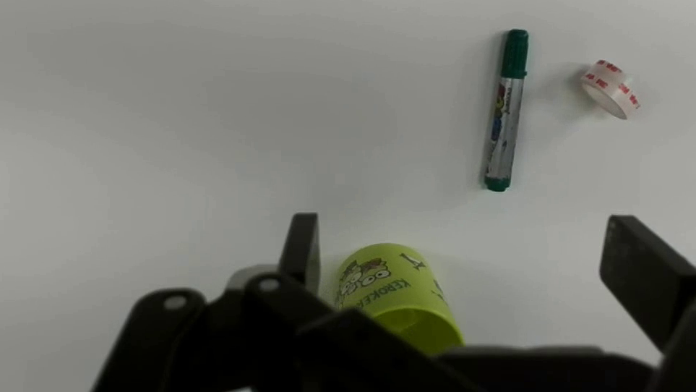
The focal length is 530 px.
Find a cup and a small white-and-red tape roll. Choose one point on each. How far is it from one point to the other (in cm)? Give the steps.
Cup: at (390, 284), depth ≈ 36.0 cm
Small white-and-red tape roll: at (611, 87), depth ≈ 36.3 cm
Gap in the image plane ≈ 20.2 cm
Depth gap = 36.3 − 36.0 = 0.3 cm
Straight-line distance = √(gap in the image plane² + depth gap²) = √(20.2² + 0.3²) = 20.2 cm
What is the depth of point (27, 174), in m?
0.382
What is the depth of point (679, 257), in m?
0.129
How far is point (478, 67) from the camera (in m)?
0.389
